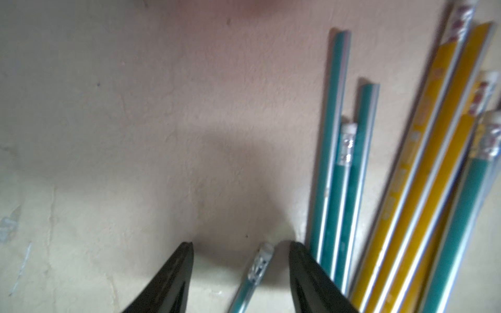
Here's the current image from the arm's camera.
Q: Is the robot's tool lined up with the laid pencil at (423, 111), allowing 5 cm of error? Answer yes or no.
A: no
Q: So if I just push forward from here, do I pass within 4 cm of the teal pencil at (343, 37)? Answer yes or no.
A: no
Q: Report the distance the teal pencil at (343, 37) lies ahead of the fingertips along the gripper's heading. Tell me briefly.
A: Looks like 3.2 cm.
Q: Distance the end effector must still advance to come level with the laid pencil at (423, 111)? Tell me briefly.
A: It's 1.8 cm.
